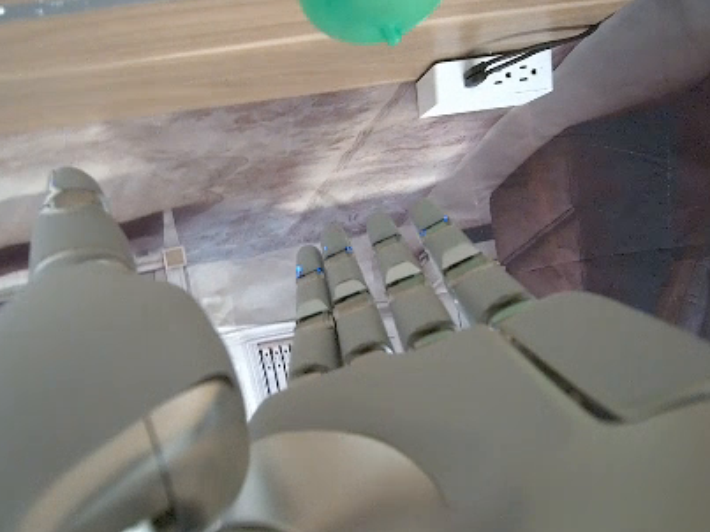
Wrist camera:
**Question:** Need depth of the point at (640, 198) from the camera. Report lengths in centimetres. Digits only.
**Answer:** 59.2

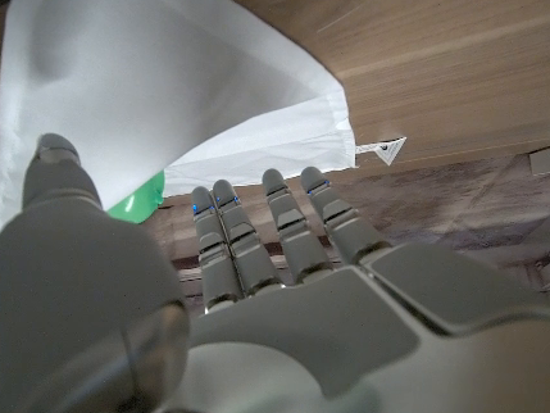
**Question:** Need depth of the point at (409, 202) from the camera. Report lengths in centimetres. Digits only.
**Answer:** 76.4

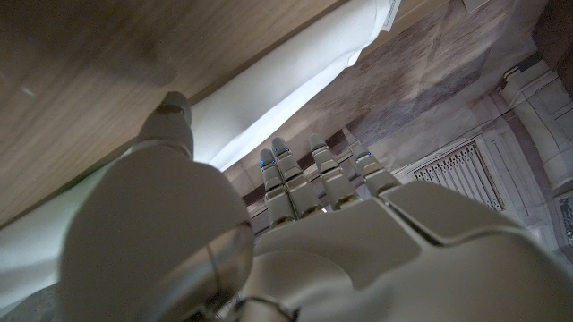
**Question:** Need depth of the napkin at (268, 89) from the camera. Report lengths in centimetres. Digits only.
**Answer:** 16.6

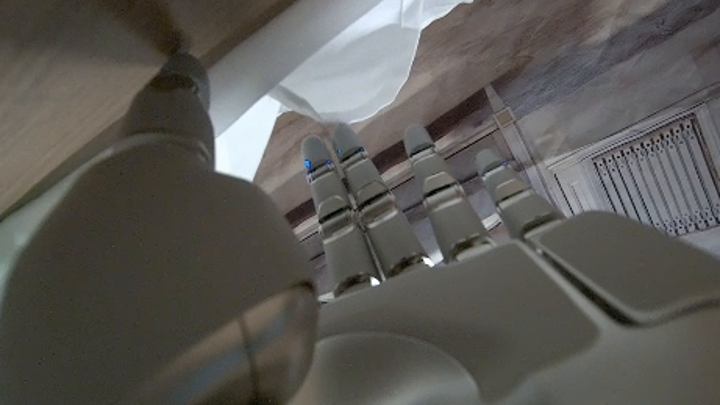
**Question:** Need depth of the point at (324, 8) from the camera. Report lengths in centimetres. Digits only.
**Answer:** 13.4

